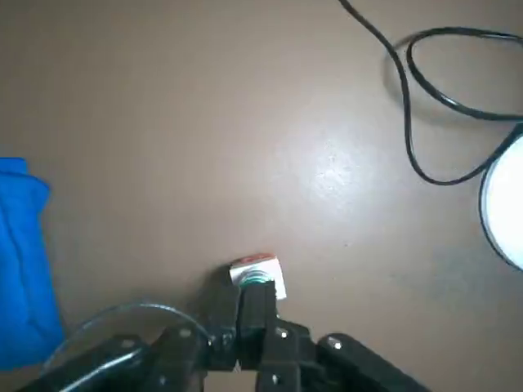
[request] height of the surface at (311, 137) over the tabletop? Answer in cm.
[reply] around 0.0 centimeters
